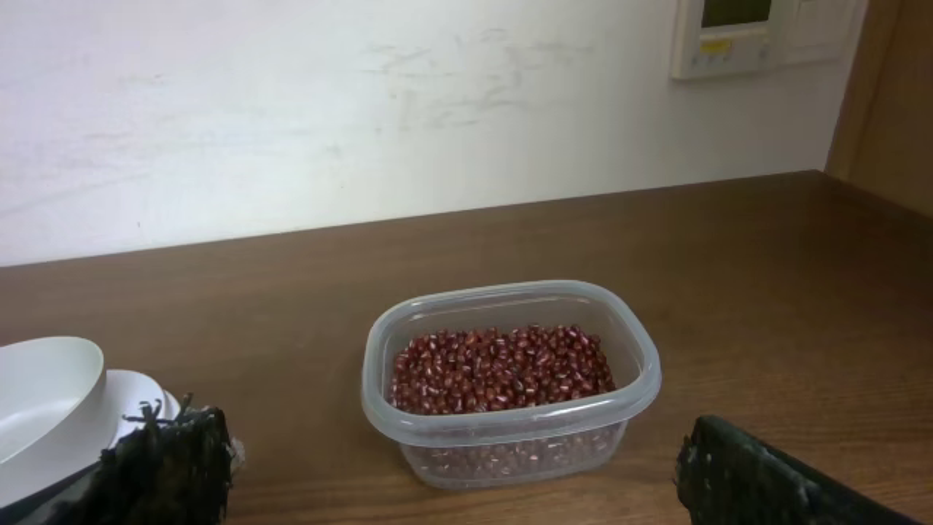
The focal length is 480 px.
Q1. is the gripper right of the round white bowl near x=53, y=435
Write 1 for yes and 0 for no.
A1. 1

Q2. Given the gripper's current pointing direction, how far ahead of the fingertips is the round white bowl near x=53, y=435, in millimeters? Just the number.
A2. 98

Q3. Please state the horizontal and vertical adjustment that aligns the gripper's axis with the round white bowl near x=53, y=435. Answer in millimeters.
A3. 198 left, 99 down

